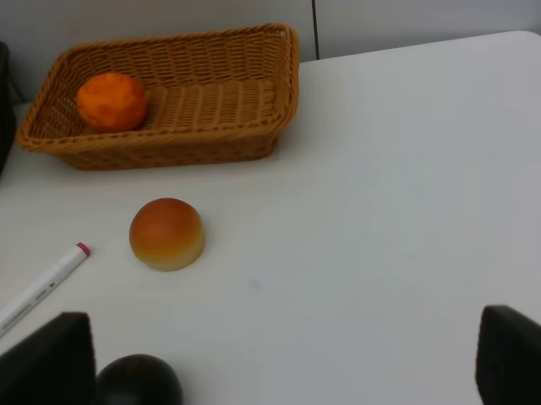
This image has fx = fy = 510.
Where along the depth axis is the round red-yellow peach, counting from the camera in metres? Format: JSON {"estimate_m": 0.436}
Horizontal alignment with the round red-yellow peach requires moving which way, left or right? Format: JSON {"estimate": "left"}
